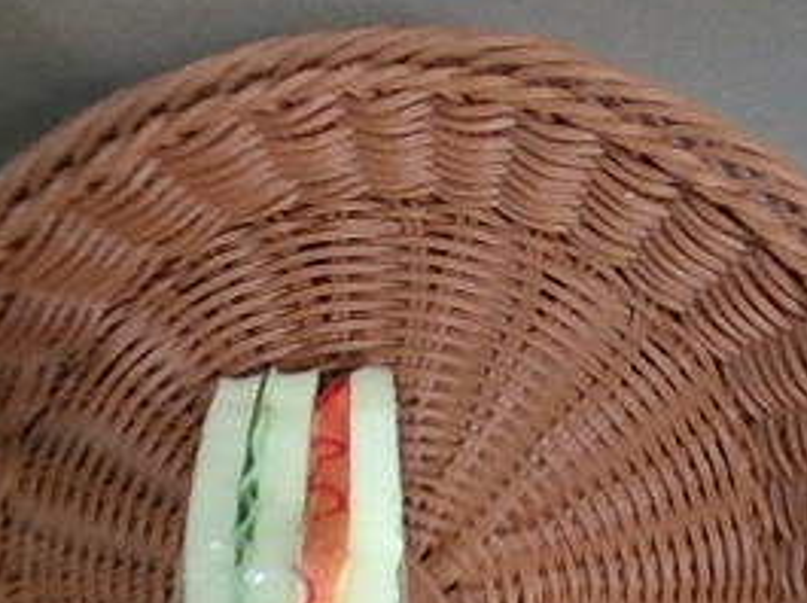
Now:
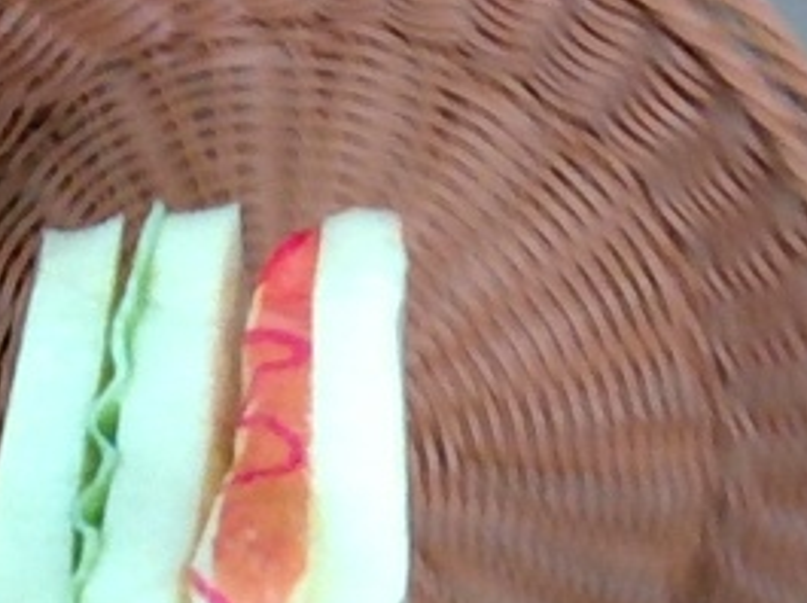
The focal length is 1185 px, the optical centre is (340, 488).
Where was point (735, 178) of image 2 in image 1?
out of view
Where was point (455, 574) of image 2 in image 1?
out of view
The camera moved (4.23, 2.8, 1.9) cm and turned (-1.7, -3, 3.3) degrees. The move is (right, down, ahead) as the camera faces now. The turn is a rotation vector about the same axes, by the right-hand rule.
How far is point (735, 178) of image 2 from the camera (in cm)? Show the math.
In image 1: out of view, so can't triangulate
Estimated depth ≈ 27.2 cm
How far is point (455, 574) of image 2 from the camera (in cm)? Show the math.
In image 1: out of view, so can't triangulate
Estimated depth ≈ 32.4 cm
